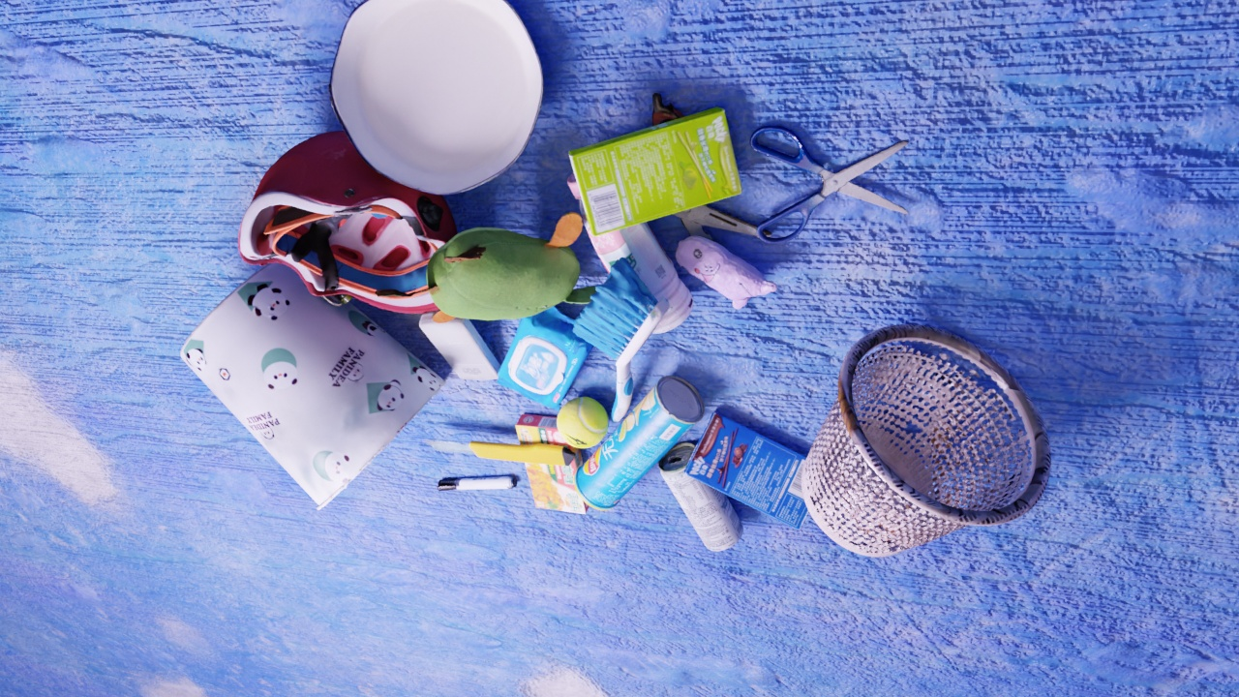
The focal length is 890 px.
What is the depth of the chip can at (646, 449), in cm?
112.3
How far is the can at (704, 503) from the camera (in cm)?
115.3
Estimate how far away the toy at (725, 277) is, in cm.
94.7
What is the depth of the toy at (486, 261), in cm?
94.2
